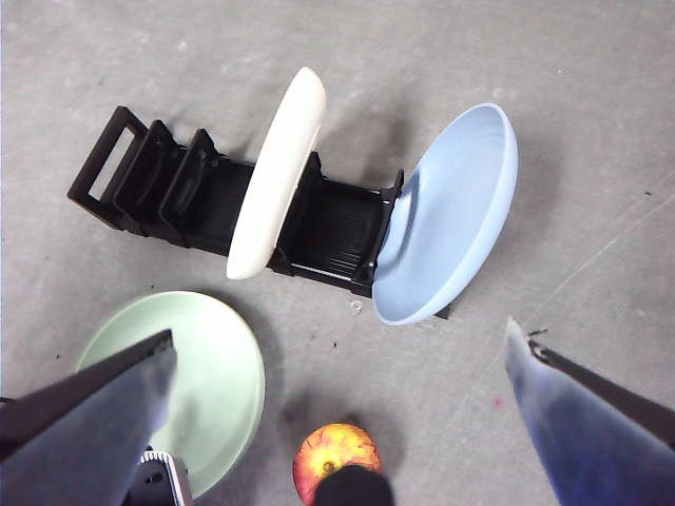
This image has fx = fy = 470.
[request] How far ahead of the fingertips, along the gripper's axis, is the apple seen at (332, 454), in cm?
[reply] Still 17 cm.
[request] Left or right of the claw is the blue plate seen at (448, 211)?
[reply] It's right for the blue plate seen at (448, 211).
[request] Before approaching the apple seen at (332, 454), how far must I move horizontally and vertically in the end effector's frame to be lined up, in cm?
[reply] To center the apple seen at (332, 454) on the tool axis, the gripper moves 1 cm to the left and 21 cm down.
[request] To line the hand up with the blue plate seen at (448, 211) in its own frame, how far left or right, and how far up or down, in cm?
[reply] Move the gripper 9 cm to the right and 5 cm down.
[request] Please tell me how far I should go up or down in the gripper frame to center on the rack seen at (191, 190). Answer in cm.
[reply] The gripper's vertical error to the rack seen at (191, 190), expressed in its own frame, is 6 cm down.
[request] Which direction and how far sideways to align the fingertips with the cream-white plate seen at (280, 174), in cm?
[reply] Probably 5 cm to the left.
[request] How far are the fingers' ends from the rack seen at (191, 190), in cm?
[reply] approx 44 cm
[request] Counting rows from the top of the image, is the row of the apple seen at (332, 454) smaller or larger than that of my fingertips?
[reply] The row number is larger for the apple seen at (332, 454).
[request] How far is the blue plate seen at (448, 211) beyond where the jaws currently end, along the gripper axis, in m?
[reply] Something like 0.30 m.
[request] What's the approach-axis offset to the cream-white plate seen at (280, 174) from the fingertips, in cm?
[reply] Approximately 22 cm.
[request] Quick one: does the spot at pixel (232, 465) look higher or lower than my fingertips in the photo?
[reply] The spot at pixel (232, 465) is lower in the photo.
